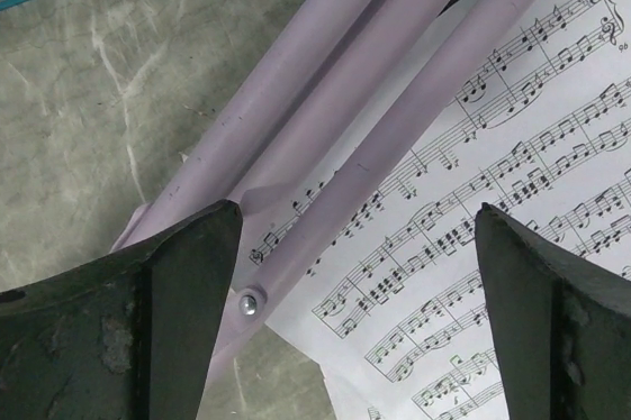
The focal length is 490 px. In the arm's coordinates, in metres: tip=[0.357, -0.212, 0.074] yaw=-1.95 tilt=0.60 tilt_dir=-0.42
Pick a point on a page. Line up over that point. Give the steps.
Page: at (586, 136)
Going straight down, the gripper lands at: (356, 191)
Error right in the picture ~ 0.097 m
Error up in the picture ~ 0.008 m
Picture right, in the arm's axes = (cos(yaw), sin(yaw)) = (cos(-1.95), sin(-1.95)) = (-0.370, -0.929)
Picture up, in the arm's axes = (-sin(yaw), cos(yaw)) = (0.929, -0.370)
Move = error right * picture right + error up * picture up = 0.097 * (-0.370, -0.929) + 0.008 * (0.929, -0.370) = (-0.028, -0.093) m
Goal = tip + move = (0.357, -0.212) + (-0.028, -0.093) = (0.329, -0.305) m
Length of the move = sqrt((-0.028)**2 + (-0.093)**2) = 0.097 m
Already lined up (within 0.02 m)? 0.097 >= 0.02, so no
